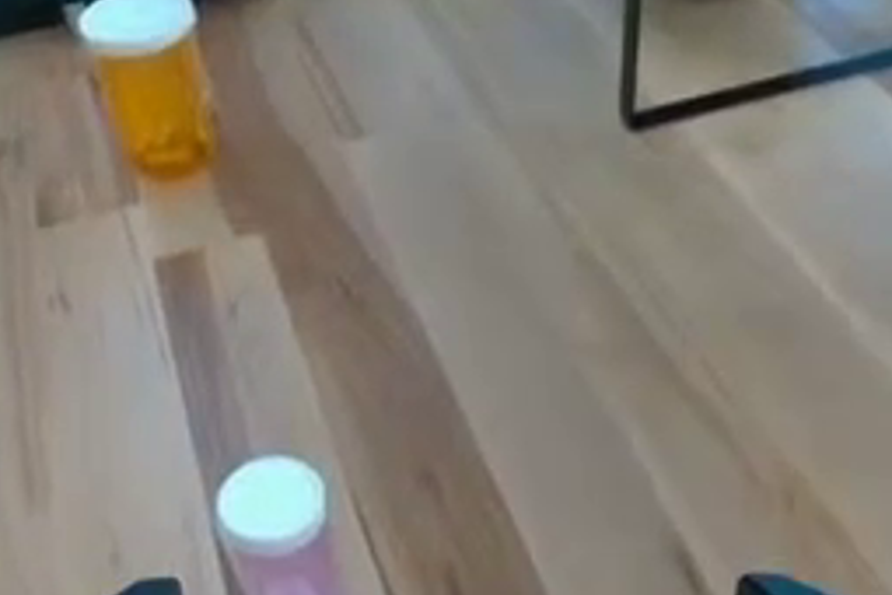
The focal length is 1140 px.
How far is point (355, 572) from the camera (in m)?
0.336
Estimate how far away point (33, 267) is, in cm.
45.3
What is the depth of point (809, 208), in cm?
42.5
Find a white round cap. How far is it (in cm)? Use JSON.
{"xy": [271, 502], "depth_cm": 27.6}
